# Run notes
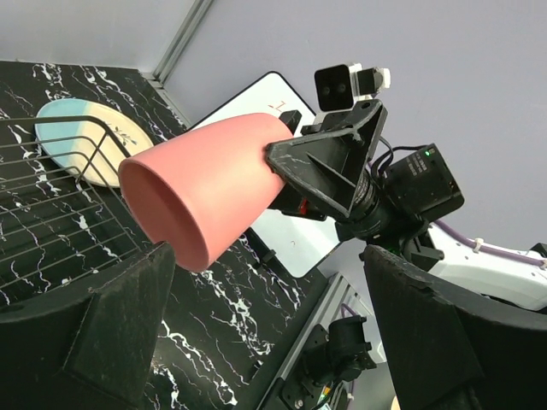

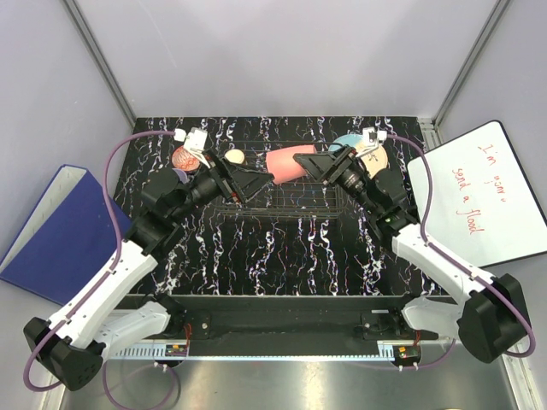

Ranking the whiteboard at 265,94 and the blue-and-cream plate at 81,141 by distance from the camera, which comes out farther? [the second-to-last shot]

The whiteboard

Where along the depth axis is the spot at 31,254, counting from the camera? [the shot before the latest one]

43.1 cm

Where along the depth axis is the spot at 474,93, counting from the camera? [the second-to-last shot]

65.2 cm

